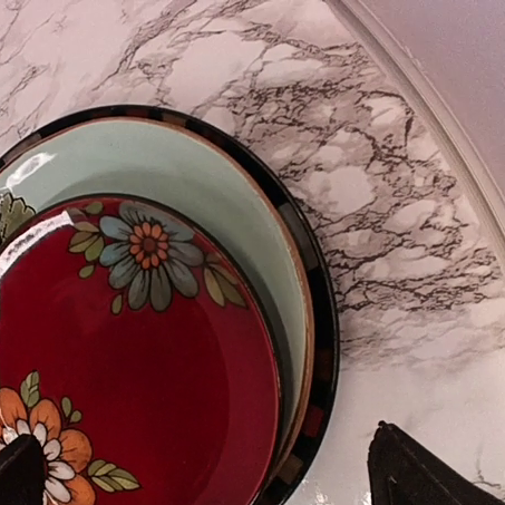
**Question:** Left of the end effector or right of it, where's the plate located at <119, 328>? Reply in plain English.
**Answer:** In this image, the plate located at <119, 328> sits on the gripper's left.

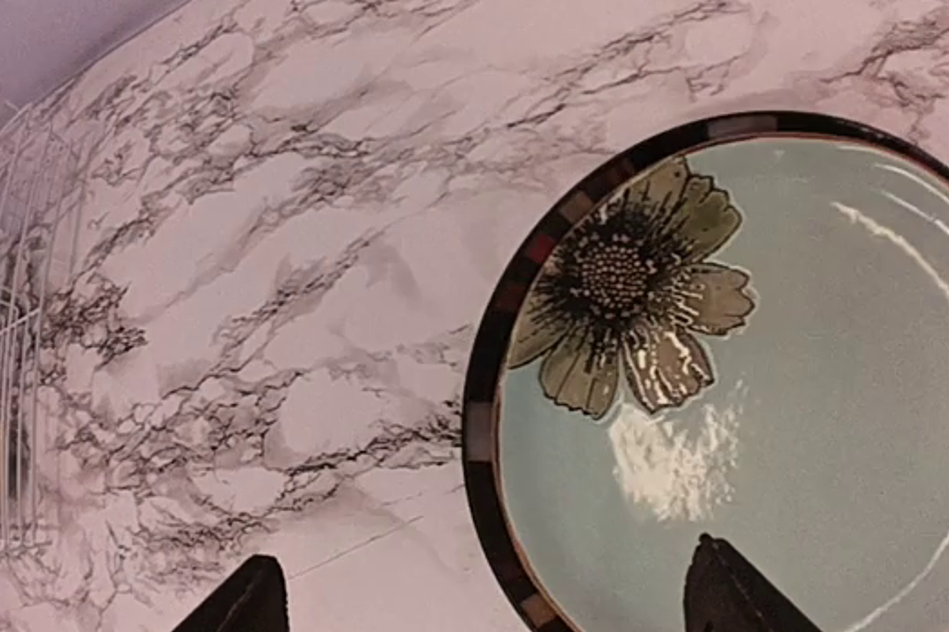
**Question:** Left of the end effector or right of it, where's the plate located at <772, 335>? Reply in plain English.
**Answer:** In this image, the plate located at <772, 335> sits on the gripper's right.

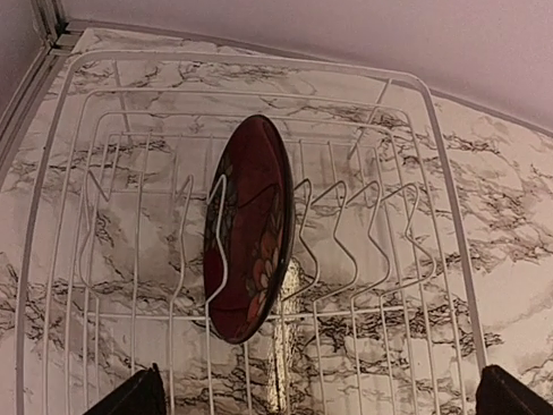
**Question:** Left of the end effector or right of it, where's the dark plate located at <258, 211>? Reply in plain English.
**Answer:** In this image, the dark plate located at <258, 211> sits on the gripper's left.

